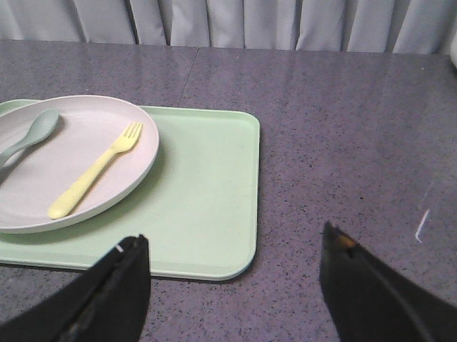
how far till the fingertips are even with the fork near (67, 201) 22 cm
What's the z-distance of the large round off-white plate near (41, 171) from the camera? 41 cm
what's the forward distance to the spoon near (43, 125) from the fingertips along the gripper's axis 34 cm
How far away from the fingertips is the tray near (193, 206)? 26 cm
How far apart sideways are the gripper tips and the fork near (67, 201), and in what direction? Left by 17 cm
Is the large round off-white plate near (41, 171) on the left or right of the gripper as seen in the photo? Left
